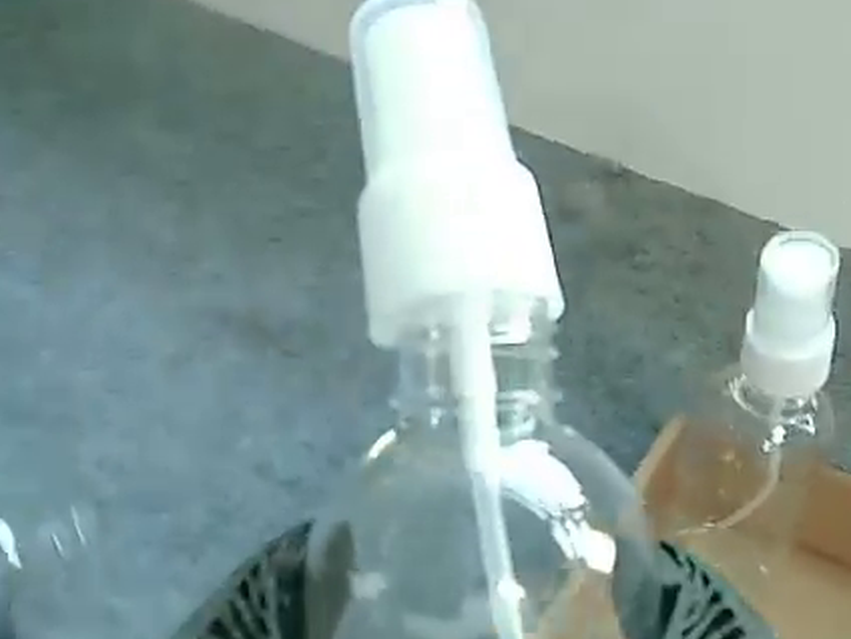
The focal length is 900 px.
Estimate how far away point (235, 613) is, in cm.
9.8
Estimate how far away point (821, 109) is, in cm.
40.8
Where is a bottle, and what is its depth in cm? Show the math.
Pixel: (759, 427)
Edges: (708, 387), (832, 432)
Size in pixels = sqrt((832 - 708)**2 + (432 - 387)**2) = 132 px
Real size ~ 3.5 cm
Depth = focal length * real size / size in pixels = 900 * 3.5 / 132 = 23.9 cm
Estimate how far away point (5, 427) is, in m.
0.352
